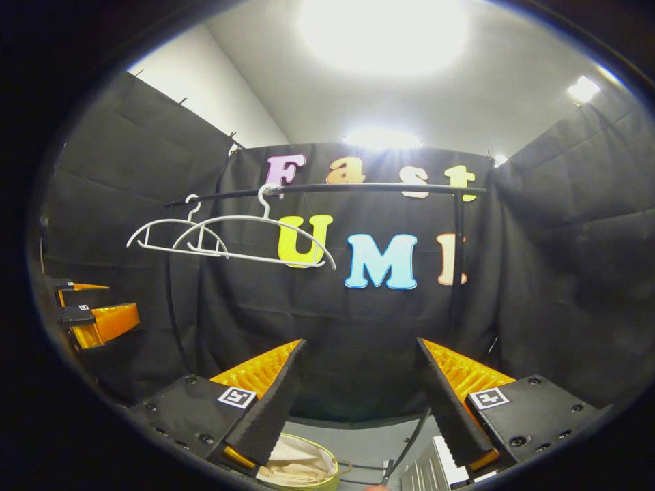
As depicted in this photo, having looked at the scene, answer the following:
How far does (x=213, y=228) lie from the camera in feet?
3.793

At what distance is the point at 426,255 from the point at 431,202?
12.95 inches

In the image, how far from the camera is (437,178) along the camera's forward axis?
1.066m

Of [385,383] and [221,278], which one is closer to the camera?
[385,383]

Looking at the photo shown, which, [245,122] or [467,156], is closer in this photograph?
[467,156]

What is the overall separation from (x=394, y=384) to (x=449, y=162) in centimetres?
144.6

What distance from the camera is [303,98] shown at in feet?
6.904

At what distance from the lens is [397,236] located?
1.012m

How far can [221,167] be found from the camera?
50.82 inches

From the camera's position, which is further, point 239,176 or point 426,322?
point 239,176

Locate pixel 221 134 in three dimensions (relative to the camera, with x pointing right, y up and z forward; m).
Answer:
(-0.792, 0.877, 1.224)

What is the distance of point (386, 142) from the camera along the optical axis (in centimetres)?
121.0

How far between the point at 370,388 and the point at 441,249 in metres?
0.860

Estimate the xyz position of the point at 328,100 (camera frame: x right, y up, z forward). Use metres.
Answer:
(-0.083, 2.003, 2.109)

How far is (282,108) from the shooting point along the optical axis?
2.321m

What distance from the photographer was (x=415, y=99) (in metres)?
1.847

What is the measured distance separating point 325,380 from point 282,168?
1.369 metres
